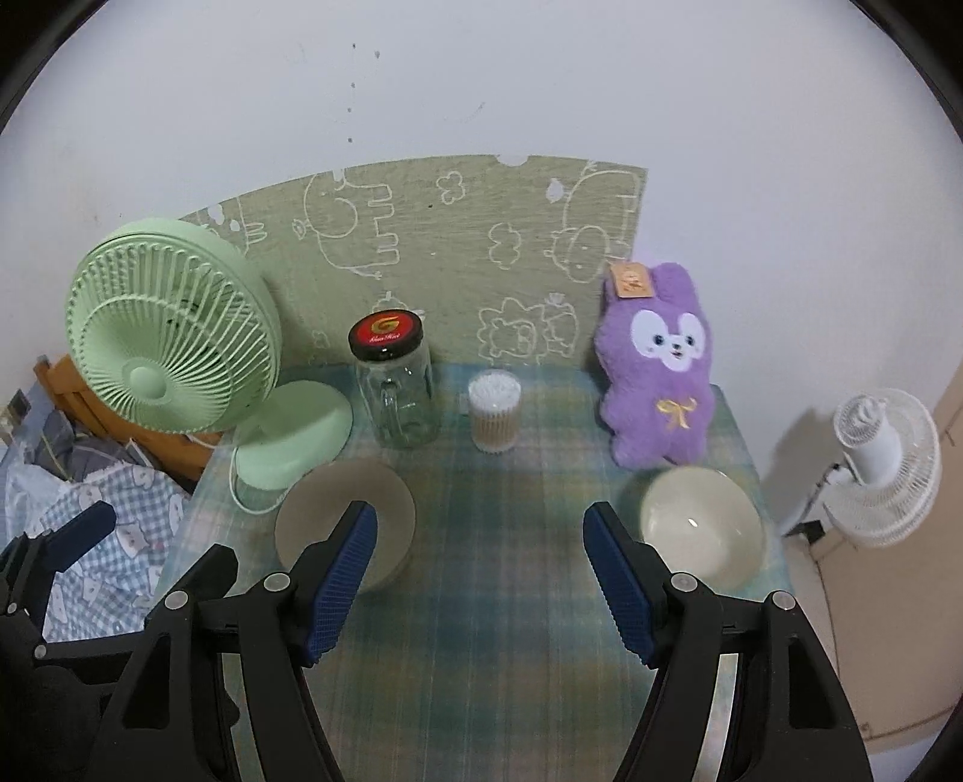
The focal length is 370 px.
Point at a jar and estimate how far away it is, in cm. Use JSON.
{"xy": [398, 385], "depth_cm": 33.6}
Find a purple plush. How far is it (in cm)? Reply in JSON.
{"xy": [659, 385], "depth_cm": 33.8}
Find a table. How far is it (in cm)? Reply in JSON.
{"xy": [481, 661], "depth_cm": 25.4}
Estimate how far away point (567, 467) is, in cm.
38.7
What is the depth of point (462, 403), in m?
0.456
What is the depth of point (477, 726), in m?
0.214
